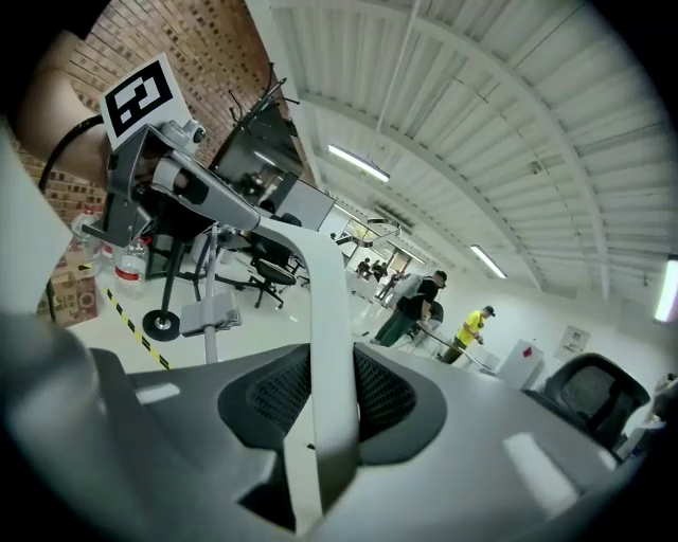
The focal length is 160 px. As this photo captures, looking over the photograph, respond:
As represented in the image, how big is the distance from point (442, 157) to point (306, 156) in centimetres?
257.6

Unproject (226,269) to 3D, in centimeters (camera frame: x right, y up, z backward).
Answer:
(-150.6, -3.4, -192.8)

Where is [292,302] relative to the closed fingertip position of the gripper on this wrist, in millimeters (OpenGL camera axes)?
(-632, -463, -2150)

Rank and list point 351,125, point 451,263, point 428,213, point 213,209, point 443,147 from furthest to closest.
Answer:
point 451,263 > point 428,213 > point 351,125 > point 443,147 > point 213,209

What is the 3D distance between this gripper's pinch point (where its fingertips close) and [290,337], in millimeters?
1702

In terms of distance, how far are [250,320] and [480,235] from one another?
13.103ft

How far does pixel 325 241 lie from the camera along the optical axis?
143mm

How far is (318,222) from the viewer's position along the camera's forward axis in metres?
2.344

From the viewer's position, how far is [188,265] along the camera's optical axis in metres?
1.419

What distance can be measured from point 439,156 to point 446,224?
1869 mm

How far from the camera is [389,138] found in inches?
66.31

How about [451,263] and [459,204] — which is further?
[451,263]

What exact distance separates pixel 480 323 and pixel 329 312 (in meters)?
3.542

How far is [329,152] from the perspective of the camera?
3.162 meters

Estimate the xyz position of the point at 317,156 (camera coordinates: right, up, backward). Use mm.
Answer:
(-447, 2561, -3246)

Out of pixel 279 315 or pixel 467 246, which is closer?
pixel 279 315

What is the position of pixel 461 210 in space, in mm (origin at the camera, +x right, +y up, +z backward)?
(2184, 997, -2299)

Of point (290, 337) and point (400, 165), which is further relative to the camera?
point (400, 165)

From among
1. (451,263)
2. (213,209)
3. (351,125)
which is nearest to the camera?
(213,209)

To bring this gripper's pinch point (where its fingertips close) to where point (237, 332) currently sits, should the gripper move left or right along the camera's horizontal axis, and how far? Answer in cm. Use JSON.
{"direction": "left", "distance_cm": 87.0}

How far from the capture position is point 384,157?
7.702 feet

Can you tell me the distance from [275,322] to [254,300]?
397mm

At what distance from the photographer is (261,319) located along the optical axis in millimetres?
1559

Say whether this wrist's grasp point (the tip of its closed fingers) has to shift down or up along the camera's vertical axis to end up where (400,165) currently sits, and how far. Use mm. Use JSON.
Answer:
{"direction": "up", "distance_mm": 1744}

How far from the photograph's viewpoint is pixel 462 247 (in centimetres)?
329.9

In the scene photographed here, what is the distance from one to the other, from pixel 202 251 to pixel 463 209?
362.6cm

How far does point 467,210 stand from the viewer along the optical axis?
2.177 metres
